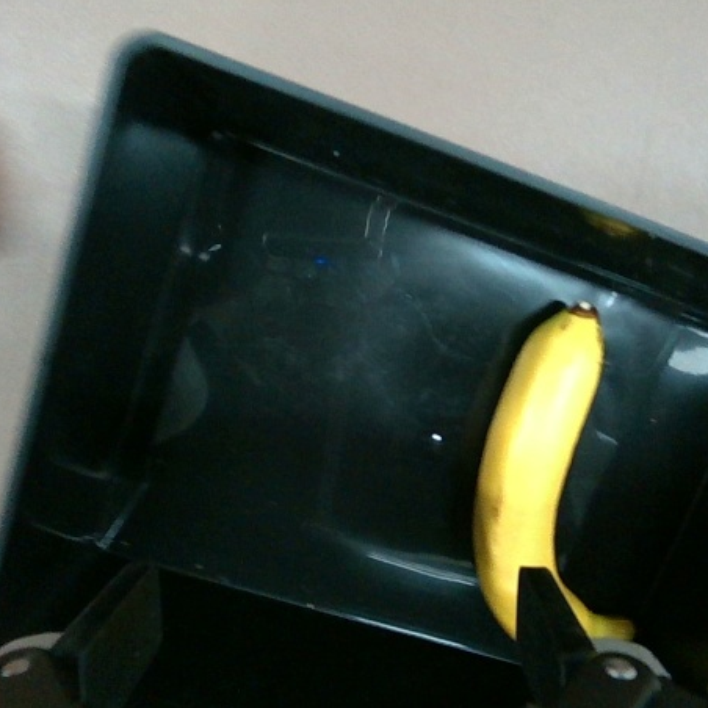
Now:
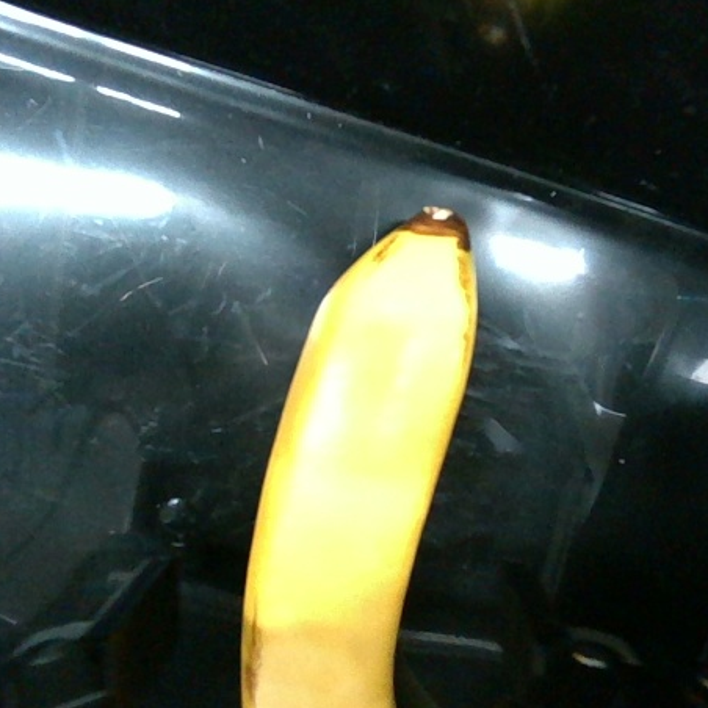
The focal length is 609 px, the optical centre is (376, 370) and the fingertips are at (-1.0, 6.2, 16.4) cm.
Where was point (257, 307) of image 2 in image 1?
[483, 340]
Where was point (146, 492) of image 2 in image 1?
[419, 431]
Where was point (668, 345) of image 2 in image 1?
[669, 352]
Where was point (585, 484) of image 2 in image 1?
[625, 424]
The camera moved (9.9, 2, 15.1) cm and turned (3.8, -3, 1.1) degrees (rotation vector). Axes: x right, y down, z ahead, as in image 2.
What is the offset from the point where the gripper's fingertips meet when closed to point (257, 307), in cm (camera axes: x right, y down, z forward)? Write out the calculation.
Match in image 1: (483, 340)
Lens distortion: small
Corrected for the turn = (483, 340) rotated by (-3.8, 3, -1.1) degrees = (516, 378)
Parallax in x = 516 − 257 = 259 px
Pixels from centre = 516 − 376 = 140 px
Depth = (focal length × move right − pixels from centre × move ahead) / parallax = (609 × 9.9 − 140 × 15.1) / 259 = (6029.1 − 2114) / 259 = 3915.1 / 259 = 15.1 cm
Right of the camera = (x − centre x) × depth / focal length = (257 − 376) × 15.1 / 609 = -3.0 cm
Down from the camera = (y − centre y) × depth / focal length = (307 − 370) × 15.1 / 609 = -1.6 cm
Offset = (right, down, depth) − fingertips = (-3.0, -1.6, 15.1) − (-1.0, 6.2, 16.4) = (-2.0, -7.8, -1.3) cm
Would closing now pinch that exact spot? no
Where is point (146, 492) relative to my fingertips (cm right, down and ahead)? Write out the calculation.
Match in image 1: (419, 431)
Lens distortion: small
Corrected for the turn = (419, 431) rotated by (-3.8, 3, -1.1) degrees = (453, 471)
Parallax in x = 453 − 146 = 307 px
Pixels from centre = 453 − 376 = 77 px
Depth = (focal length × move right − pixels from centre × move ahead) / parallax = (609 × 9.9 − 77 × 15.1) / 307 = (6029.1 − 1162.7) / 307 = 4866.4 / 307 = 15.9 cm
Right of the camera = (x − centre x) × depth / focal length = (146 − 376) × 15.9 / 609 = -6.0 cm
Down from the camera = (y − centre y) × depth / focal length = (492 − 370) × 15.9 / 609 = 3.2 cm
Offset = (right, down, depth) − fingertips = (-6.0, 3.2, 15.9) − (-1.0, 6.2, 16.4) = (-5.0, -3.0, -0.5) cm
Would closing now pinch that exact spot? no
